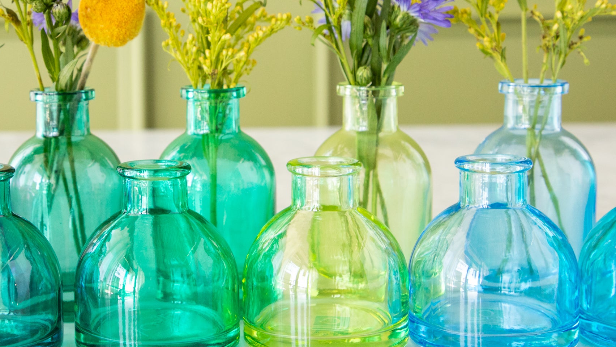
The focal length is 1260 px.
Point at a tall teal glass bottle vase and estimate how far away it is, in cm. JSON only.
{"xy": [65, 179], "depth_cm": 63.5}
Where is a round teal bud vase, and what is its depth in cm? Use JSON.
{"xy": [156, 278], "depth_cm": 56.7}
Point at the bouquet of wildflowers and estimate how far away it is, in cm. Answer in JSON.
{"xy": [367, 17], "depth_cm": 64.0}
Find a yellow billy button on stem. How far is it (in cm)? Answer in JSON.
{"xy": [110, 15], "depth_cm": 61.2}
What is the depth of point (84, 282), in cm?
57.8
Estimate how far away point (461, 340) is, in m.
0.587
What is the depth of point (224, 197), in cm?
65.2
